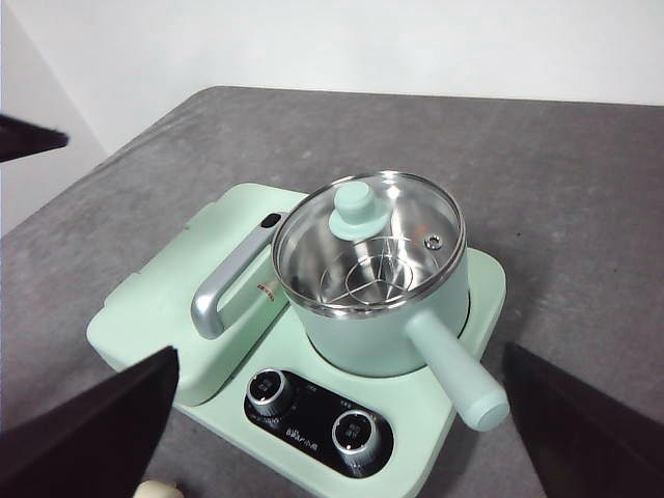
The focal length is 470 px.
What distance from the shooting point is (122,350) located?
16.84 inches

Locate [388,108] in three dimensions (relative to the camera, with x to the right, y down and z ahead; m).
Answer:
(0.083, -0.240, 0.809)

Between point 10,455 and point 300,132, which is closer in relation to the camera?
point 10,455

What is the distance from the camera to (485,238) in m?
0.539

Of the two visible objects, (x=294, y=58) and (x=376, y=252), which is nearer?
(x=376, y=252)

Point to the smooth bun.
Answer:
(156, 488)

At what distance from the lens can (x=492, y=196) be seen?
58.5 cm

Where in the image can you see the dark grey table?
(581,188)

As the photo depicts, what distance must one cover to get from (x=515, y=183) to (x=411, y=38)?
32.3 centimetres

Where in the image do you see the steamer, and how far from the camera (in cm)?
(375, 276), 38.9 cm

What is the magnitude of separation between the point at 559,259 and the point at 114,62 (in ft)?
3.876

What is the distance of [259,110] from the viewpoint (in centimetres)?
92.8

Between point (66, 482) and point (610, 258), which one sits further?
point (610, 258)

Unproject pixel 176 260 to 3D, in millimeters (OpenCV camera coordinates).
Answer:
(-174, 14, 498)

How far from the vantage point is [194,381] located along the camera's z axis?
0.390m

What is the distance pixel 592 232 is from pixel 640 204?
0.069 m

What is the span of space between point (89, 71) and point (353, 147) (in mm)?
944

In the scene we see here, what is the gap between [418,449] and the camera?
13.24 inches

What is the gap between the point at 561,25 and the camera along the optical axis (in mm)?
636

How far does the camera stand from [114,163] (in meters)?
0.910
